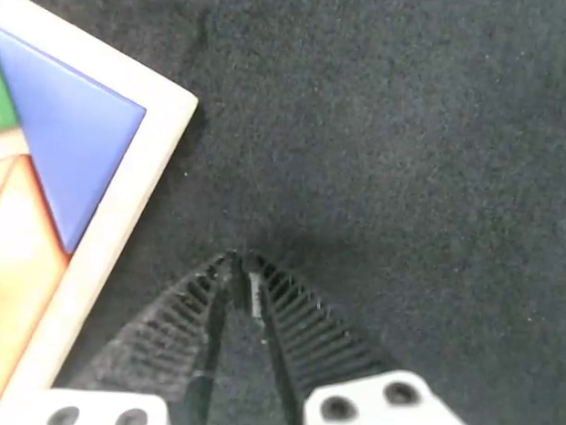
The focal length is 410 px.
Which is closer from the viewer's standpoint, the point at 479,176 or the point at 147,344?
the point at 147,344

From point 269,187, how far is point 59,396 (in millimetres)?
81

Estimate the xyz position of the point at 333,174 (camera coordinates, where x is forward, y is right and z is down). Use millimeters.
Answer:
(136, 16, -12)

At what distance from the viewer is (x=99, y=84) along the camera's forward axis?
12.1cm

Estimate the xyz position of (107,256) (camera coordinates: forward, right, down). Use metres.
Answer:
(0.127, -0.054, 0.014)

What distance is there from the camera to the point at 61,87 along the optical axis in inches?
4.73

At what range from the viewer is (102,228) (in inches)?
4.93

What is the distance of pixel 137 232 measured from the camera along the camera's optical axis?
0.436 feet

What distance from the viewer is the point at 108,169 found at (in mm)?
122

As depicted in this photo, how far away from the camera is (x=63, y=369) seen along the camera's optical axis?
13.3 centimetres

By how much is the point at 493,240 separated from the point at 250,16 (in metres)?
0.109

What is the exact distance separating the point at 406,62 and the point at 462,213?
53 mm

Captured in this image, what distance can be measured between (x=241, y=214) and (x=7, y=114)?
0.075 metres

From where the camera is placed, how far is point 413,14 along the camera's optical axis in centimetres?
13.2

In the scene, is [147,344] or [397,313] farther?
[397,313]

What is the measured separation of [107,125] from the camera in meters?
0.121

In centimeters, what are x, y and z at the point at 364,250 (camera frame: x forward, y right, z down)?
(14.0, 2.7, 1.3)

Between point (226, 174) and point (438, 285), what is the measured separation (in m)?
0.081

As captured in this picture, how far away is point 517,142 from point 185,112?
109 millimetres

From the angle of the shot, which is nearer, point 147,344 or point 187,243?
point 147,344

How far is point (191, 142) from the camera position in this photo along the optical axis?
13.1 centimetres
